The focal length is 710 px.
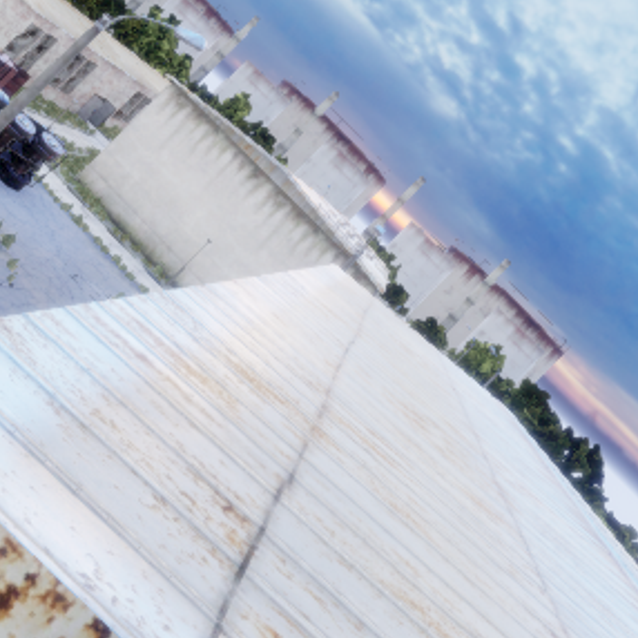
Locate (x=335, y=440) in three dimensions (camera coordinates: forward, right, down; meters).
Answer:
(6.01, 0.15, 0.90)

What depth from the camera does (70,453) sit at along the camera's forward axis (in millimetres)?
3080

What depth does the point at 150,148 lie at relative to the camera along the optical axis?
1564 inches

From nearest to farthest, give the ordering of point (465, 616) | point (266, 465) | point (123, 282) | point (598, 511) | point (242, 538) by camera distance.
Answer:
point (242, 538)
point (266, 465)
point (465, 616)
point (123, 282)
point (598, 511)

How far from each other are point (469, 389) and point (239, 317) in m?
13.0

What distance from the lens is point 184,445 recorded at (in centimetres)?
391

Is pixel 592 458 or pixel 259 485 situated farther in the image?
pixel 592 458

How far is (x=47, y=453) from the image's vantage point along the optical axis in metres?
2.97

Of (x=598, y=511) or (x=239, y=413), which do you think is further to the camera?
(x=598, y=511)

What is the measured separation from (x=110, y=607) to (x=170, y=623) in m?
0.25

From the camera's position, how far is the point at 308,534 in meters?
4.13

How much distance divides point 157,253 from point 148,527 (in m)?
38.3

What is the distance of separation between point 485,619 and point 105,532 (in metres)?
3.10

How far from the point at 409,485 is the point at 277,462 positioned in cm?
217

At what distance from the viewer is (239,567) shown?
10.9ft

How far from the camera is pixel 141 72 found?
63.2m

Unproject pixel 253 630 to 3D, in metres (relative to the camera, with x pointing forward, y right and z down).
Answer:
(3.02, -0.24, 1.13)

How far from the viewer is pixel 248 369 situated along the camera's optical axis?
592cm

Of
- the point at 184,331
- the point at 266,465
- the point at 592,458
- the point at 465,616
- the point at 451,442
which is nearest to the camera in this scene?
the point at 266,465

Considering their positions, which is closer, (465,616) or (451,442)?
(465,616)

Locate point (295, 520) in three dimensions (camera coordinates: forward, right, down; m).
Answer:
(4.15, -0.11, 1.03)

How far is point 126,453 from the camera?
3403 mm

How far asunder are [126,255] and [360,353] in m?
29.2
